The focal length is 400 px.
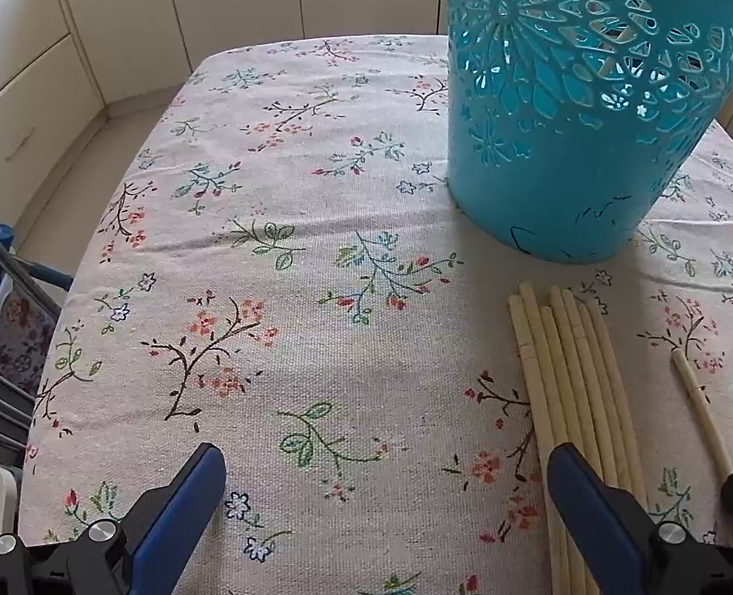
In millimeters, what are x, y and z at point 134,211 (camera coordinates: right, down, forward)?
(-125, -49, 187)

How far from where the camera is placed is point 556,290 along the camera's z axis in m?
0.15

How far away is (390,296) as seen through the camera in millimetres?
155

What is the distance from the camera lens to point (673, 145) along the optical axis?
10.2cm

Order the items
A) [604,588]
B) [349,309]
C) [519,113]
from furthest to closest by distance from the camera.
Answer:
[349,309] → [519,113] → [604,588]

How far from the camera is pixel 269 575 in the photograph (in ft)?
0.32

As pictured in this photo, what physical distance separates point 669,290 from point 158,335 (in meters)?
0.23

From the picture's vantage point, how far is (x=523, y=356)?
0.14 m

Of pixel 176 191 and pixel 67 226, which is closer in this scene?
pixel 176 191

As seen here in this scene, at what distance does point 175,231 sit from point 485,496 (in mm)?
175

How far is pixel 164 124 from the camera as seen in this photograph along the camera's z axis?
0.24 meters

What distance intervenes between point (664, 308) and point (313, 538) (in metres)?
0.18

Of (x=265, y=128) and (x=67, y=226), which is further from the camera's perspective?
(x=67, y=226)

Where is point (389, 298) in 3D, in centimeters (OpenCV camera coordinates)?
(0.9, 0.0, 15.4)

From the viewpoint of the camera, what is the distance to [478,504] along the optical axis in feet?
0.36

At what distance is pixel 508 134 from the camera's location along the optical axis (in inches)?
5.07

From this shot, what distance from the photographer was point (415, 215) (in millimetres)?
180

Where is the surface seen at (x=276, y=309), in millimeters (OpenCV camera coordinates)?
(-35, 4, 152)

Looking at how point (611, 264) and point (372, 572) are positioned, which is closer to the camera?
point (372, 572)

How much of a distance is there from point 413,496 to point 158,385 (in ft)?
0.33

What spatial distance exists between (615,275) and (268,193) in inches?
6.72

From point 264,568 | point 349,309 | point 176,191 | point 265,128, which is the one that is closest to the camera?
point 264,568

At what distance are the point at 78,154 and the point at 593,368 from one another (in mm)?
1490
